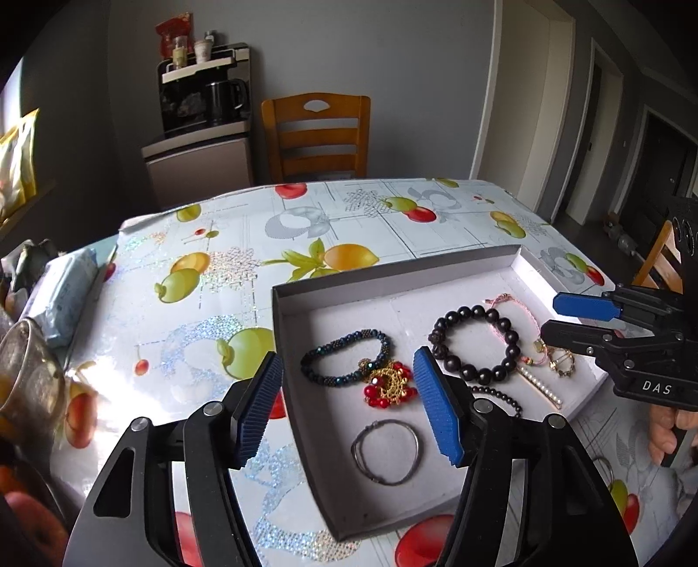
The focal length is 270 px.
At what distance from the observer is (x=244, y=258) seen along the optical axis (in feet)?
1.00

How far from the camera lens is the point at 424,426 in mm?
170

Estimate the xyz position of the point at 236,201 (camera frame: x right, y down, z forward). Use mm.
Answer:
(-188, -144, 403)

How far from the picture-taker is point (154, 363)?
0.19 m

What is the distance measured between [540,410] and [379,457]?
0.478ft

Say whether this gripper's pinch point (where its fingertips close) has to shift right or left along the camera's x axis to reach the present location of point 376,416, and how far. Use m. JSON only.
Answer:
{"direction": "right", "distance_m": 0.020}

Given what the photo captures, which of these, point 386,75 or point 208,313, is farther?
point 386,75

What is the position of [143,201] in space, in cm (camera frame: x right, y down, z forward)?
(-107.4, -45.1, 104.2)

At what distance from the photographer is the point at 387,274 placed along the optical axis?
0.811 ft

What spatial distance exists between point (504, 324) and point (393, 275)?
11.8cm

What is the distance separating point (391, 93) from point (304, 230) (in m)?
1.18

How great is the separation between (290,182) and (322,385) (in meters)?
1.00

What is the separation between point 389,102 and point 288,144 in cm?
61.0

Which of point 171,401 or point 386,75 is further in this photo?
point 386,75

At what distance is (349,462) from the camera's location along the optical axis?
15.0 cm

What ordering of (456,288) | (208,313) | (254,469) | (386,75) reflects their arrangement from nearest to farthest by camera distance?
(254,469) → (208,313) → (456,288) → (386,75)

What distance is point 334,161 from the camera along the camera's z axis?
101.0 cm

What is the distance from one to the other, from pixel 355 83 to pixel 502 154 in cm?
132.1

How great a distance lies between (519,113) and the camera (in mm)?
1403

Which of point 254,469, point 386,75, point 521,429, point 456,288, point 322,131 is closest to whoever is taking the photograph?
point 521,429

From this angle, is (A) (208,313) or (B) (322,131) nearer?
(A) (208,313)

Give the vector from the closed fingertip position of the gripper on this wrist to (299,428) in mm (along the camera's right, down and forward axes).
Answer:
(-33, 59, 30)

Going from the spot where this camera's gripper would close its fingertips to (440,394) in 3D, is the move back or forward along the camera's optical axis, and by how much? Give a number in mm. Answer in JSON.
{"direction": "back", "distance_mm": 45}

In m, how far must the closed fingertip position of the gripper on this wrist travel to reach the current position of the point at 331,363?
0.08

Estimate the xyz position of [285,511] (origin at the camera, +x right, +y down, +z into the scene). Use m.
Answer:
(-0.041, 0.143, 0.125)

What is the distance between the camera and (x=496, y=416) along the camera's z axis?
2.68 inches

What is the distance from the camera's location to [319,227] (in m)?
0.35
